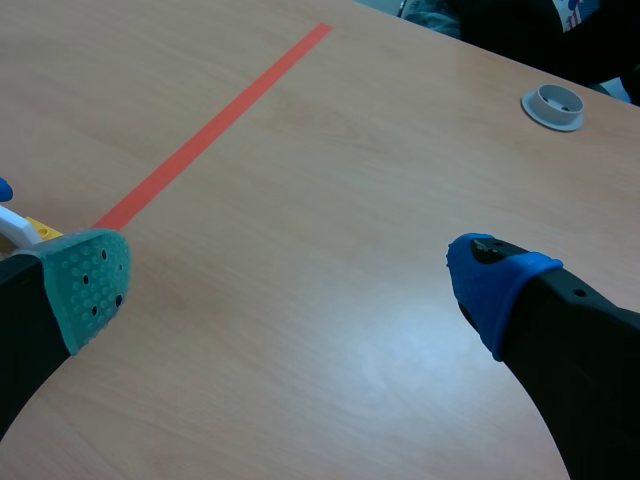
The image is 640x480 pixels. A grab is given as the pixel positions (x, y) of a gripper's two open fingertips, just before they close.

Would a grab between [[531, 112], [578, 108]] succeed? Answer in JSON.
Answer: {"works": true}

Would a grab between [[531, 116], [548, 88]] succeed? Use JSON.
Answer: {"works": true}

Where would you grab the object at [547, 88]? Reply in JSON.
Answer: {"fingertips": [[520, 90], [582, 123]]}

